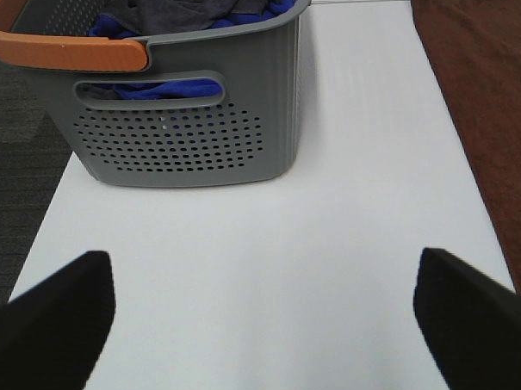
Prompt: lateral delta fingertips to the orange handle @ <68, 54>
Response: left 5.4 inches

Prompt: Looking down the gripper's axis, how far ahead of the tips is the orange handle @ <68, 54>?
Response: around 8.6 inches

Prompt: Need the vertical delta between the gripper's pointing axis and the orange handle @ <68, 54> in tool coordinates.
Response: up 1.5 inches

